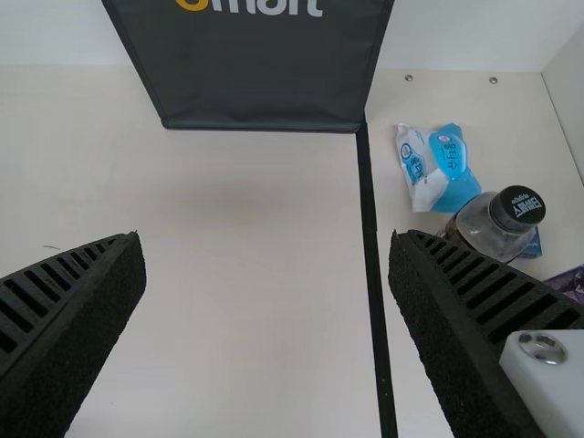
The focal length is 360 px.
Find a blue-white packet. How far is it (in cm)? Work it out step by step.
Pixel: (441, 180)
Edges: (404, 174), (466, 158)
Span in pixels = sqrt((466 - 404)^2 + (174 - 158)^2) = 64 px
True span ≈ 7.9 cm
Depth = focal length * true span / span in pixels = 360 * 7.9 / 64 = 44.4 cm
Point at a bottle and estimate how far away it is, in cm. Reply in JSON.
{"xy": [495, 224], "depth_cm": 31.8}
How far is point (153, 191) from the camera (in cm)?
49.4
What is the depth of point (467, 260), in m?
0.091
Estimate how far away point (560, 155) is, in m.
0.529
